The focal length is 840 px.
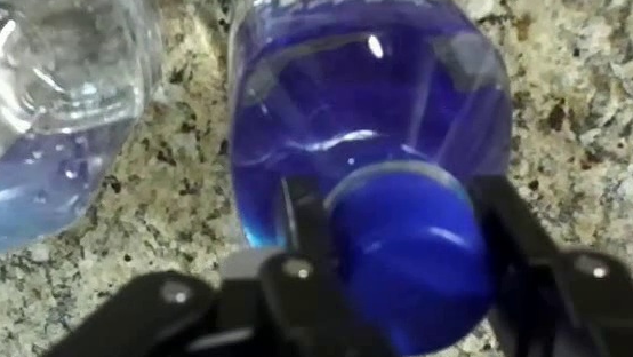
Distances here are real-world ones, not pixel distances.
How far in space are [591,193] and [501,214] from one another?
0.654 ft

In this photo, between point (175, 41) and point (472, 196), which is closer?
point (472, 196)

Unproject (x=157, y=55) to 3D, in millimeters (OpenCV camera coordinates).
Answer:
(-58, -45, 299)

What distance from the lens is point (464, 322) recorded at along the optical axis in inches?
5.97

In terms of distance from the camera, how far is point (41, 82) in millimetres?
191

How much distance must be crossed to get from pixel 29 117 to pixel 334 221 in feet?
0.25

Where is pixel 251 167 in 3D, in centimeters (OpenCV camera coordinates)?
(-1.4, -0.2, 18.1)

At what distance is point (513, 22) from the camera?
31.5 cm

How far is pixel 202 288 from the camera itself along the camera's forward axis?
12.3 centimetres

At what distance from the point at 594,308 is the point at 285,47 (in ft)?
0.29

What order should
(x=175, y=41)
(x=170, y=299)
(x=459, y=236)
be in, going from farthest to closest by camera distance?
(x=175, y=41) > (x=459, y=236) > (x=170, y=299)

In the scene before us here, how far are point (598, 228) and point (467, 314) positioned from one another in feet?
0.70

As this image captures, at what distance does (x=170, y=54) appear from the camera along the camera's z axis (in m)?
0.32

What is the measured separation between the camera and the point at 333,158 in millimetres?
171

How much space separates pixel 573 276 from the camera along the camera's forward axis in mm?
132

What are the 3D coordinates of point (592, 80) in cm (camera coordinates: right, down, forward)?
(10.3, -3.7, 32.4)

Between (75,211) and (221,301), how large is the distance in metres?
0.09

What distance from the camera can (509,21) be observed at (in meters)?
0.32

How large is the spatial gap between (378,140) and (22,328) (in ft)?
0.83

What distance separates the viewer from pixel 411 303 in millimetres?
148

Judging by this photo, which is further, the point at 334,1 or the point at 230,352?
the point at 334,1

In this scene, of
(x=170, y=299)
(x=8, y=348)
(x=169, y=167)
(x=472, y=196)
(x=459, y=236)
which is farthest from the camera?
(x=8, y=348)

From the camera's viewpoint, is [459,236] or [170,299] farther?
[459,236]
